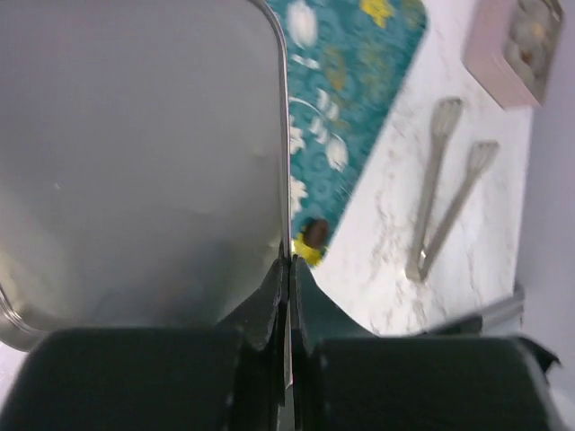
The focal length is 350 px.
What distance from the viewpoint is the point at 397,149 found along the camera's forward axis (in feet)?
1.585

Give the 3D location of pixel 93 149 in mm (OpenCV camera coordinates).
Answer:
(-91, -31, 160)

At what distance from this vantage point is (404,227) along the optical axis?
514 mm

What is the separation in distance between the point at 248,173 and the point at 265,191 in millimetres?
11

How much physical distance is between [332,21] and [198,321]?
0.355m

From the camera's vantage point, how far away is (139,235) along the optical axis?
166mm

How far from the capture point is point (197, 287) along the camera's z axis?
167mm

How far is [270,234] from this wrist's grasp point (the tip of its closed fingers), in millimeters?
14

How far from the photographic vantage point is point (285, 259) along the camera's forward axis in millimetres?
131

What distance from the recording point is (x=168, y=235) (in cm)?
16.4

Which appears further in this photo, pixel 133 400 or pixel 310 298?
pixel 310 298

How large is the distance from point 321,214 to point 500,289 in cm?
53.4

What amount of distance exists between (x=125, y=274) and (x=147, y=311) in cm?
2.1

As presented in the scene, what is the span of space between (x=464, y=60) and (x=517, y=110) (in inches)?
8.25

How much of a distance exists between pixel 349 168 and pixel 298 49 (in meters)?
0.146

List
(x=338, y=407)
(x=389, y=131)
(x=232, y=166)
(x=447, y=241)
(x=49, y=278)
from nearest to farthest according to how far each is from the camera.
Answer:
(x=338, y=407), (x=232, y=166), (x=49, y=278), (x=389, y=131), (x=447, y=241)

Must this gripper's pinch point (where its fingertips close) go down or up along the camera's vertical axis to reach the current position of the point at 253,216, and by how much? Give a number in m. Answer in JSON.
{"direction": "up", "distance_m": 0.019}

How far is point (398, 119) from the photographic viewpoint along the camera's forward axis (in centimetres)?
47.6

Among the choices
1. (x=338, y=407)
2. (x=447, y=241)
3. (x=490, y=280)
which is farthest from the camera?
(x=490, y=280)

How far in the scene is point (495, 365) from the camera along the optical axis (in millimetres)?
31

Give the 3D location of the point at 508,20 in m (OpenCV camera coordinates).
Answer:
(0.313, -0.285, 0.504)

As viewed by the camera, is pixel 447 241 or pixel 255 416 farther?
pixel 447 241

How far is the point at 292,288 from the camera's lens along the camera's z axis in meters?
0.102

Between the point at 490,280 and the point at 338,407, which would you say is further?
the point at 490,280

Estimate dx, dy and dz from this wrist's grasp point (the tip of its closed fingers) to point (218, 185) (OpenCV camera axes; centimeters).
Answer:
(-3.1, -3.2, 0.7)

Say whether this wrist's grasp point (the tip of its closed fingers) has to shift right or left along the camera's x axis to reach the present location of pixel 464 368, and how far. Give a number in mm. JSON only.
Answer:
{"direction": "right", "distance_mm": 17}

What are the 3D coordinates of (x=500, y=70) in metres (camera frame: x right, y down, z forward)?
(0.320, -0.225, 0.535)
